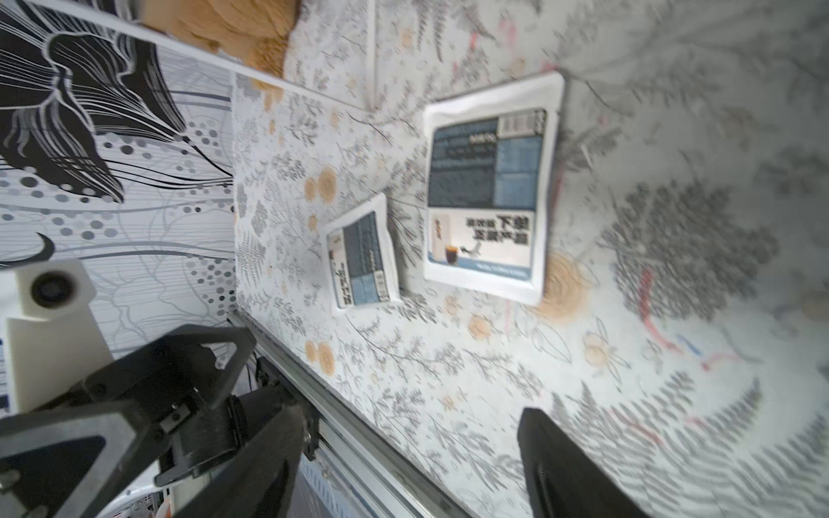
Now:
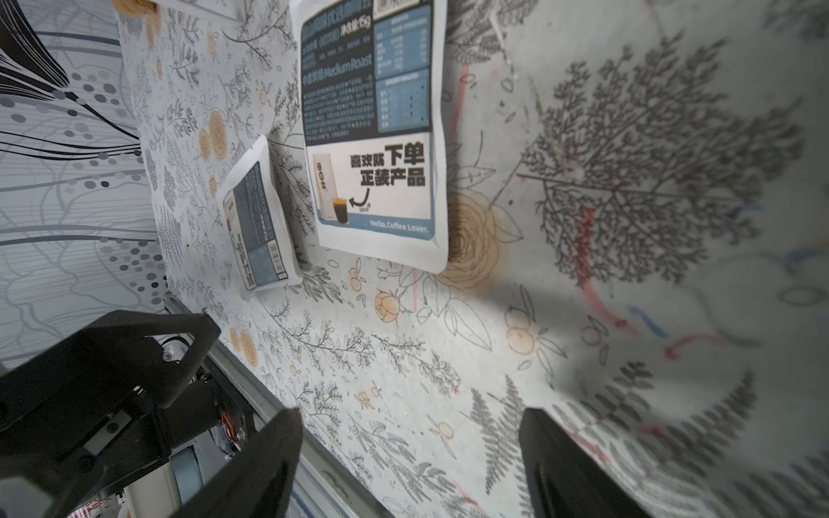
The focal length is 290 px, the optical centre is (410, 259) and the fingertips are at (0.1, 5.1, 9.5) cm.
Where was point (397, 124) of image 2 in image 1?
[509, 203]
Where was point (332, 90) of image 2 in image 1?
[456, 174]
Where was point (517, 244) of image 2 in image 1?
[595, 289]
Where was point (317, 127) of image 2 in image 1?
[440, 196]
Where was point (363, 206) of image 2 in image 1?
[473, 253]
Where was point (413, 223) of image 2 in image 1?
[515, 269]
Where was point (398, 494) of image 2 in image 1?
[473, 485]
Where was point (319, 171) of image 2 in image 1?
[437, 225]
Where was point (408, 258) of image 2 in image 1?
[507, 292]
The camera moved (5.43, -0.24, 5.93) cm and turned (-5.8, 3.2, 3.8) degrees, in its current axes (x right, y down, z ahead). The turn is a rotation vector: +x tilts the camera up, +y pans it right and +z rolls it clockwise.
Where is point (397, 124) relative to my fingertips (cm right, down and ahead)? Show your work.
Match in image 1: (509, 203)
Lens distortion: small
With the camera's turn undone = (509, 203) rotated by (5.8, -3.2, -3.8) degrees = (489, 167)
Disparity in x = 489 - 397 = 92 px
Pixels from centre = 489 - 410 = 79 px
Depth = (focal length * move right - pixels from centre * move ahead) / disparity = (290 * 5.43 - 79 * 5.93) / 92 = (1574.7 - 468.47) / 92 = 1106.23 / 92 = 12.0 cm
Right of the camera: about -0.5 cm
Down from the camera: about -5.2 cm
Offset = (right, down, depth) - fingertips = (-0.5, -5.2, 12.0) - (0.1, 5.1, 9.5) = (-0.6, -10.3, 2.5) cm
Between the fingers? no
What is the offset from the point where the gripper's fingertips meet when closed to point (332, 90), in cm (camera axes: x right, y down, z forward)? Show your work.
Match in image 1: (456, 174)
Lens distortion: small
With the camera's turn undone = (456, 174) rotated by (5.8, -3.2, -3.8) degrees = (434, 139)
Disparity in x = 434 - 332 = 102 px
Pixels from centre = 434 - 410 = 24 px
Depth = (focal length * move right - pixels from centre * move ahead) / disparity = (290 * 5.43 - 24 * 5.93) / 102 = (1574.7 - 142.32) / 102 = 1432.38 / 102 = 14.0 cm
Right of the camera: about -3.8 cm
Down from the camera: about -7.6 cm
Offset = (right, down, depth) - fingertips = (-3.8, -7.6, 14.0) - (0.1, 5.1, 9.5) = (-3.9, -12.7, 4.5) cm
Between the fingers? no
